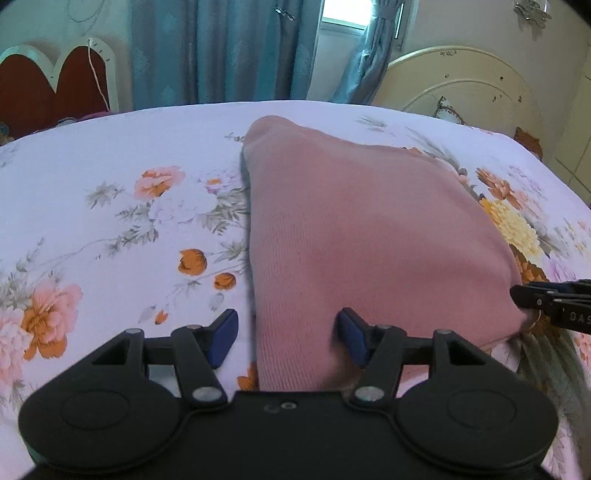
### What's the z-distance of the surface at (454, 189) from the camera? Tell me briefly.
From the lens, the surface at (454, 189) is about 9.5 inches away.

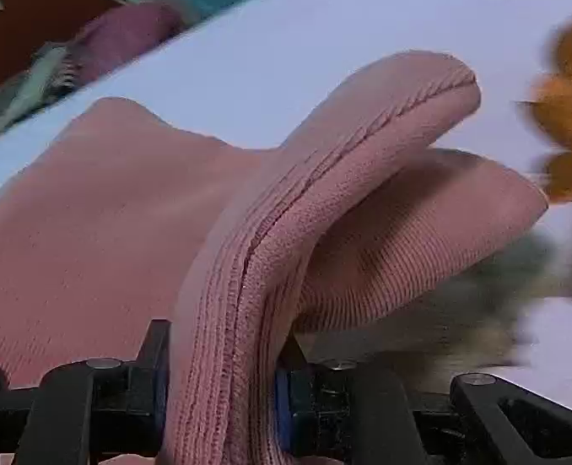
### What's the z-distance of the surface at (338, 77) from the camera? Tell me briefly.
From the lens, the surface at (338, 77) is about 14.2 inches away.

